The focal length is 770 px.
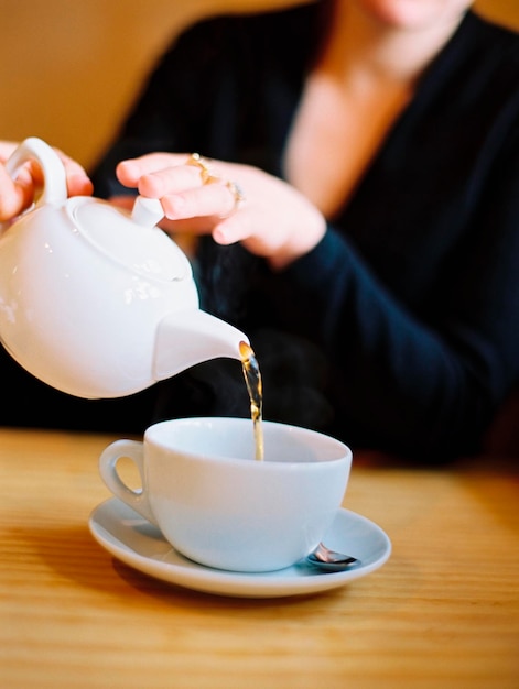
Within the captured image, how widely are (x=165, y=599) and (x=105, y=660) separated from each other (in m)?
0.09

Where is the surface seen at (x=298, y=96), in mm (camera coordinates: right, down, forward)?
(64, -412, 1279)

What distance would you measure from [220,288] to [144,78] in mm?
640

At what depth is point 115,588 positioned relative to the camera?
1.64ft

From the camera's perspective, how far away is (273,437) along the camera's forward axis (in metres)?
0.61

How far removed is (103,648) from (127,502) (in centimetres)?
15

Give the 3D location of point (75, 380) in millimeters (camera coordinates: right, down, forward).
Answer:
(-128, 25, 538)

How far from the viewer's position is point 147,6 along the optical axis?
1545 mm

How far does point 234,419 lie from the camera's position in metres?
0.61

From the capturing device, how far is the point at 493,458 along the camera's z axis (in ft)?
3.86

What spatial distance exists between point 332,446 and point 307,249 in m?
0.36

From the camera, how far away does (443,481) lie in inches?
36.6

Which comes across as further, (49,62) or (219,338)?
(49,62)

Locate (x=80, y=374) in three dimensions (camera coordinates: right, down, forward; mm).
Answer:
(-123, 21, 531)

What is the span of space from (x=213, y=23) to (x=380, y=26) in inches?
14.1

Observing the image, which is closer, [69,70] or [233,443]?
[233,443]

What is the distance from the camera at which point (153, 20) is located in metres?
1.55

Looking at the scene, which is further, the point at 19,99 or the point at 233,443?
the point at 19,99

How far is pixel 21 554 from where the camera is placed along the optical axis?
21.3 inches

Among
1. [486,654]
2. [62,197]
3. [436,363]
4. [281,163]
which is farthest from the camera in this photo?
[281,163]

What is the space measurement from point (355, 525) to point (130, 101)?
1.18 meters

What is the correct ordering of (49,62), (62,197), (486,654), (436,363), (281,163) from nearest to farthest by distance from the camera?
(486,654)
(62,197)
(436,363)
(281,163)
(49,62)

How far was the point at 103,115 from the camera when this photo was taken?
5.09 ft
